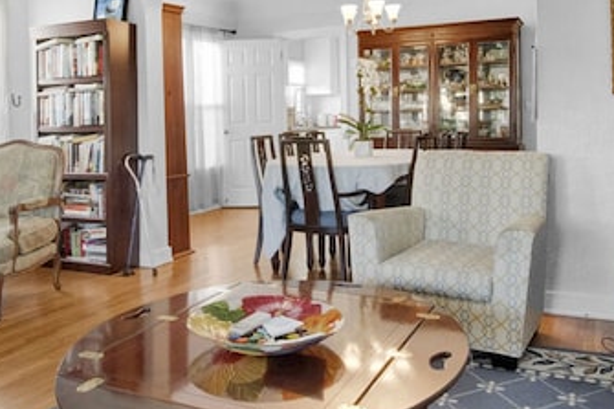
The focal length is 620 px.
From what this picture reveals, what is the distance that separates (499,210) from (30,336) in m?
2.38

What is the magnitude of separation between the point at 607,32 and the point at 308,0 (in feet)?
15.0

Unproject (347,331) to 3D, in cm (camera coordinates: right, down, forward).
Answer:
(11, 36, 185)

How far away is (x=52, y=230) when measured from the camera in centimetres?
384

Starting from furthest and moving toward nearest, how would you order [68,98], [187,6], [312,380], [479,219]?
1. [187,6]
2. [68,98]
3. [479,219]
4. [312,380]

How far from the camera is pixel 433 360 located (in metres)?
1.63

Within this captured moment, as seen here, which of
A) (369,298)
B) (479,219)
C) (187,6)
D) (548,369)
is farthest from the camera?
(187,6)

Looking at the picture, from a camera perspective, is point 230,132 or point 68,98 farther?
point 230,132

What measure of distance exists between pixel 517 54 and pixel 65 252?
4.76 metres

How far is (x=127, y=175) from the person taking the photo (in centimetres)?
438

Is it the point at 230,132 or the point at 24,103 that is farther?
the point at 230,132

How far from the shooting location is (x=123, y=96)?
433 cm

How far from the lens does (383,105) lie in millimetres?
7015

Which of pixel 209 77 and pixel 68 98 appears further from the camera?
pixel 209 77

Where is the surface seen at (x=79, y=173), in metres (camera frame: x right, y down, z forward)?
(-1.63, -0.23, 4.39)

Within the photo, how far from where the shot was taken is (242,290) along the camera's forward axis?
233cm

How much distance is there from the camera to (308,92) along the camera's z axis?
26.4 feet

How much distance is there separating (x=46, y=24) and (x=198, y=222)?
105 inches

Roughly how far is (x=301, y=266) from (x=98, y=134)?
68.5 inches

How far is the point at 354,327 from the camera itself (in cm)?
188

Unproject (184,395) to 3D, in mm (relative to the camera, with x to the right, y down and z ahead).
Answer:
(-278, 423, 1433)

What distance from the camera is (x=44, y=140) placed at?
15.0 ft

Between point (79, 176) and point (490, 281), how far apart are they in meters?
3.02
